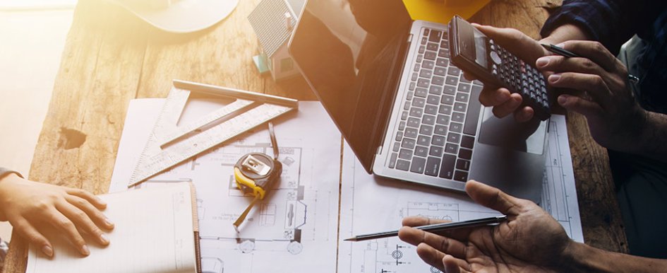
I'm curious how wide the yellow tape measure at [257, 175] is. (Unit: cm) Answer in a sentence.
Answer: It measures about 5.6 cm.
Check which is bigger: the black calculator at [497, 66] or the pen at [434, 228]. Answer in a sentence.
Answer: It'd be the pen.
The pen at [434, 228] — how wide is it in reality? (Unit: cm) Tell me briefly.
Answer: The pen at [434, 228]: about 0.7 cm.
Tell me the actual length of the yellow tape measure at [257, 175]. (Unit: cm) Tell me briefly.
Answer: Estimated 14.2 cm.
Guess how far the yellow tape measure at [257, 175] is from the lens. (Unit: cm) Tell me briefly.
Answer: Close to 88.2 cm.
